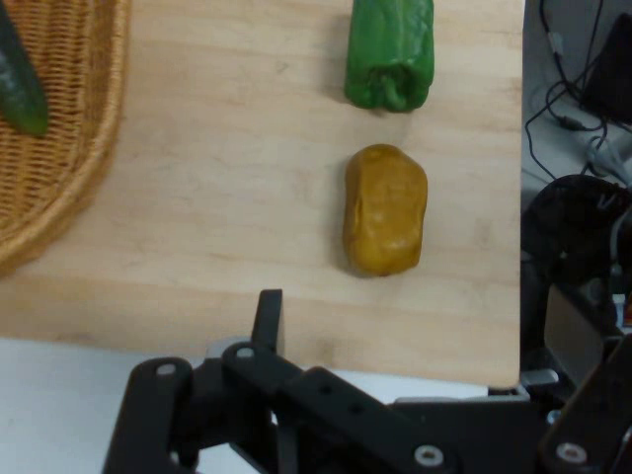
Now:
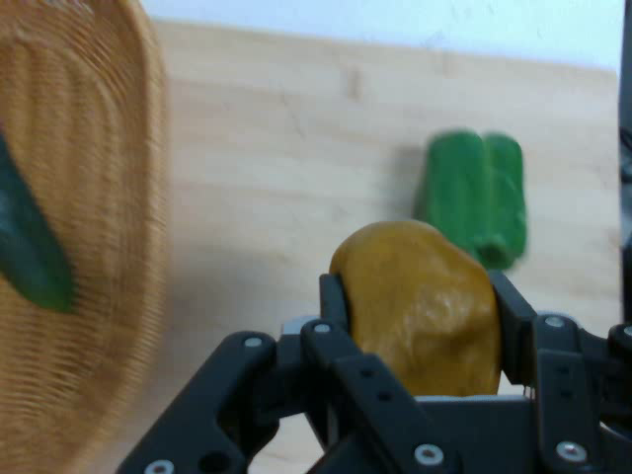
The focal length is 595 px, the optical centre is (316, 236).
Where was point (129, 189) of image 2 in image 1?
[97, 37]
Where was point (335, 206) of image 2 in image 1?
[278, 60]
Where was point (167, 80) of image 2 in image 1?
out of view
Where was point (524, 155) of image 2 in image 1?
[443, 22]
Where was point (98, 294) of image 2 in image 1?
[68, 124]
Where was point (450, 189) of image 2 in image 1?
[371, 24]
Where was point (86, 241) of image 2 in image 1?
[58, 82]
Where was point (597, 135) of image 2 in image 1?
[506, 7]
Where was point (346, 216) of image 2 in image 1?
[287, 68]
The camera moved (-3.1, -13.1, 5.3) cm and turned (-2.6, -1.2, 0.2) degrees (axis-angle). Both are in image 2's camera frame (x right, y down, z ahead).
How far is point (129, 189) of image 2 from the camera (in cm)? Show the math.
Same point in image 1: (97, 37)
Lens distortion: small
Corrected for the turn = (97, 37) rotated by (2.6, 1.2, -0.2) degrees = (107, 9)
Disparity in y = 9 - 189 = -180 px
Pixels from centre = 9 - 236 = -227 px
Depth = (focal length * move down - pixels from centre * move ahead) / disparity = (595 * (-13.1) - (-227) * 5.3) / (-180) = (-7794.5 - (-1203.1)) / (-180) = -6591.4 / (-180) = 36.6 cm
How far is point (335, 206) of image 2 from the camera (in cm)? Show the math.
Same point in image 1: (278, 60)
Lens distortion: small
Corrected for the turn = (278, 60) rotated by (2.6, 1.2, -0.2) degrees = (289, 31)
Disparity in y = 31 - 206 = -175 px
Pixels from centre = 31 - 236 = -205 px
Depth = (focal length * move down - pixels from centre * move ahead) / disparity = (595 * (-13.1) - (-205) * 5.3) / (-175) = (-7794.5 - (-1086.5)) / (-175) = -6708 / (-175) = 38.3 cm
